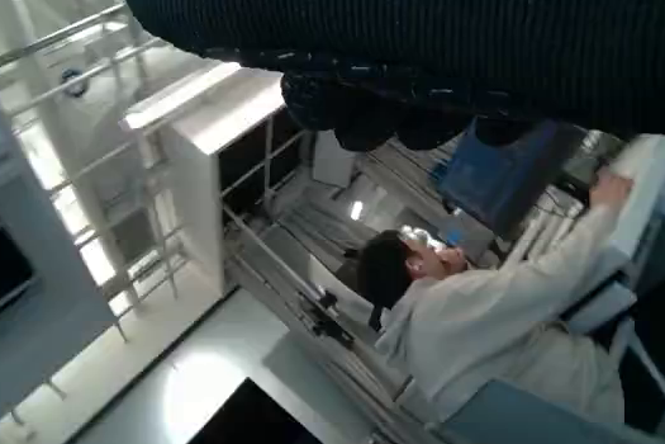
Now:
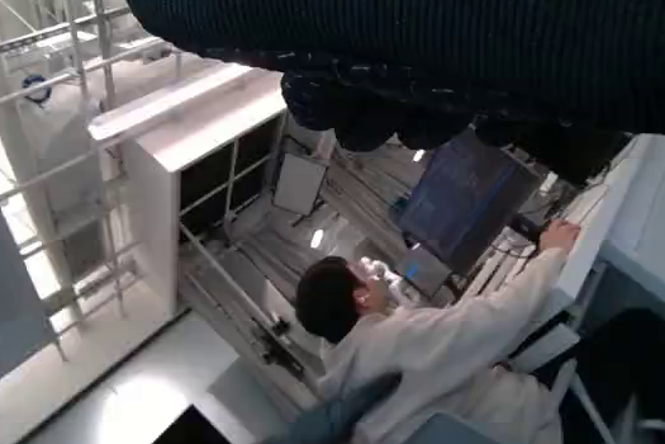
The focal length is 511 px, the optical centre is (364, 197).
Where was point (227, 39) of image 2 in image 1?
on the gripper
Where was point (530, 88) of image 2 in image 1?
on the gripper
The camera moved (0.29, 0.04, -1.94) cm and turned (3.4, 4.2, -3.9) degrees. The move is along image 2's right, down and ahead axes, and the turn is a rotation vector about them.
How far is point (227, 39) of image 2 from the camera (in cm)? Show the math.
Match in image 1: it moves with the camera, so can't triangulate
Estimated depth ≈ 7.9 cm
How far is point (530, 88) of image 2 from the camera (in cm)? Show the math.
Match in image 1: it moves with the camera, so can't triangulate
Estimated depth ≈ 6.4 cm
